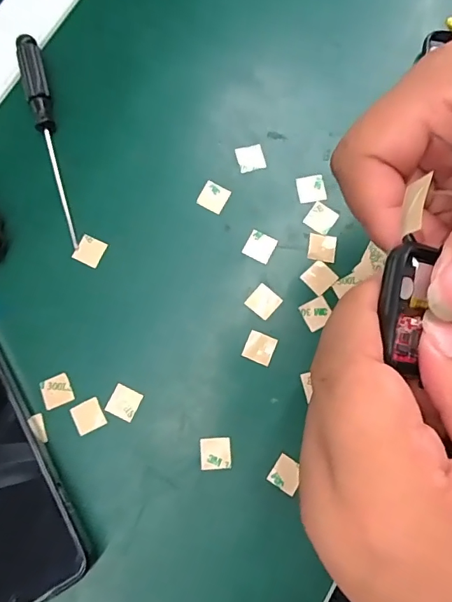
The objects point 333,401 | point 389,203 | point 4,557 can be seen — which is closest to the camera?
point 333,401

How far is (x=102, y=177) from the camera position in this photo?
0.270 meters

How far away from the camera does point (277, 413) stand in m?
0.243

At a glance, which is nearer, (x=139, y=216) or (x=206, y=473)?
(x=206, y=473)

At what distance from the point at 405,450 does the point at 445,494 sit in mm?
13

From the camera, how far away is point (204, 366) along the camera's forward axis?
249 mm

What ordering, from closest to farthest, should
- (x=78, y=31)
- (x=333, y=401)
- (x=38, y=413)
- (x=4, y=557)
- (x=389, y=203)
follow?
(x=333, y=401), (x=389, y=203), (x=4, y=557), (x=38, y=413), (x=78, y=31)

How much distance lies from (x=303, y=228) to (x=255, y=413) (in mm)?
106

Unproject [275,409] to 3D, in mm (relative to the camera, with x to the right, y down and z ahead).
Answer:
(26, 57, 244)

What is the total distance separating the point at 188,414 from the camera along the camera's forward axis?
24.4cm

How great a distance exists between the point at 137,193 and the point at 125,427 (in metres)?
0.131

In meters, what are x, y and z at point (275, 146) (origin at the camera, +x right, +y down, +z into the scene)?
(0.029, -0.090, 0.273)

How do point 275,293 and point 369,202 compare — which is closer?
point 369,202

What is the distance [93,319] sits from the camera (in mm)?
256

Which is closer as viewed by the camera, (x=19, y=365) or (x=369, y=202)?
(x=369, y=202)

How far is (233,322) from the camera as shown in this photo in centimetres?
25.3

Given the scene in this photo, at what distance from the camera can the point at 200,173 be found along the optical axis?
271mm

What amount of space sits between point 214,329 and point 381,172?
0.128m

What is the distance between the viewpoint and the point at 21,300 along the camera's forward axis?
0.256m

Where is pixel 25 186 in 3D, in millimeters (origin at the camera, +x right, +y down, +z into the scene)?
(-116, -66, 270)

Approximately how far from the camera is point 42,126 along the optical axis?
0.272 metres

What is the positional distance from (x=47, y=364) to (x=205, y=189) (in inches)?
5.11

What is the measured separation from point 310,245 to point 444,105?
0.120 meters
